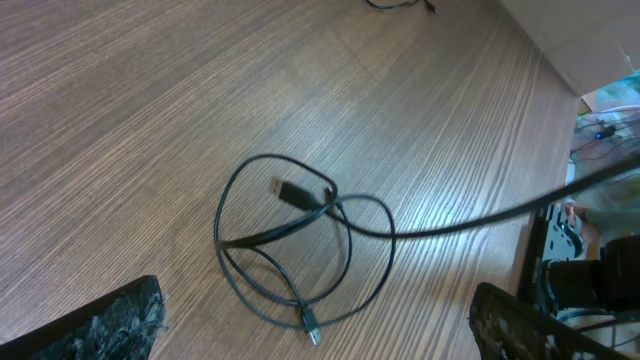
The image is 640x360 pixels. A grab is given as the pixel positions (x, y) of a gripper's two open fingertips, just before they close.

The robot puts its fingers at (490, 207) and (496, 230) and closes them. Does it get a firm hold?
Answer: Yes

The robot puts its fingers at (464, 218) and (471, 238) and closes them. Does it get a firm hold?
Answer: No

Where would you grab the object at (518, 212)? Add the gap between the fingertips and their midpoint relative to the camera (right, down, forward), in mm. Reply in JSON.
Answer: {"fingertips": [[490, 209], [497, 229]], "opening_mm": 31, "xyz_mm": [257, 57, 479]}

